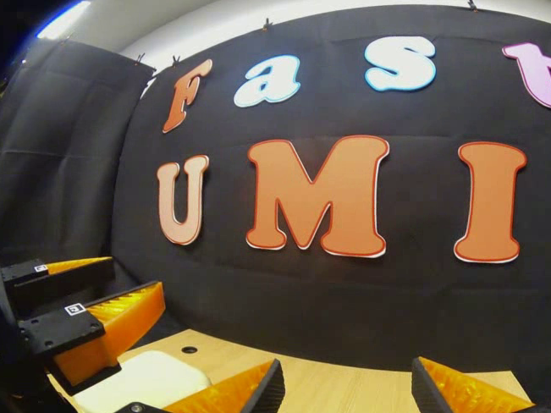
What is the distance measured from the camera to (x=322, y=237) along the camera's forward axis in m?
0.60

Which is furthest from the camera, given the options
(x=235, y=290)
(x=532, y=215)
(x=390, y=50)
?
(x=235, y=290)

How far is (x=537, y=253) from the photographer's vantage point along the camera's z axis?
35.6 cm

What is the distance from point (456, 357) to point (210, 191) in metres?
0.84

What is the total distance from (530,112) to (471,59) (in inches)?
8.23

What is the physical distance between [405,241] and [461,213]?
0.14 m

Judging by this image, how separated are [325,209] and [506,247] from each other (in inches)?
16.19

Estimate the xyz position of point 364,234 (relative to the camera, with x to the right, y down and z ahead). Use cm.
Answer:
(18.8, 6.5, 55.0)

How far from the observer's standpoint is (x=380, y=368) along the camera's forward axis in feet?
1.77

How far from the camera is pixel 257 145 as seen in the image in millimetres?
717

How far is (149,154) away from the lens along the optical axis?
1010 mm

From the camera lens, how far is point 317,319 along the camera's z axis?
2.018 feet

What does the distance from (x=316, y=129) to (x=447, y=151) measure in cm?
31.1

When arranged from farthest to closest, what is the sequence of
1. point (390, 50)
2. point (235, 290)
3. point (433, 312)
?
point (235, 290)
point (390, 50)
point (433, 312)

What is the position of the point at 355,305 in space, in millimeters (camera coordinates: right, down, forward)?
(179, 259, 563)

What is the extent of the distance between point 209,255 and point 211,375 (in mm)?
385

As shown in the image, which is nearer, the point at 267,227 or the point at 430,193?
the point at 430,193

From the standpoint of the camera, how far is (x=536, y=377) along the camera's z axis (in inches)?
11.90

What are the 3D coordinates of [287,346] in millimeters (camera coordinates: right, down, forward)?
(13, 440, 668)

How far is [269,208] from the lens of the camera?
67.2 cm

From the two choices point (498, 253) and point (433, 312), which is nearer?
point (498, 253)

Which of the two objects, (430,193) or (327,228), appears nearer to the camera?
(430,193)

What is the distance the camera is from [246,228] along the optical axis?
710mm
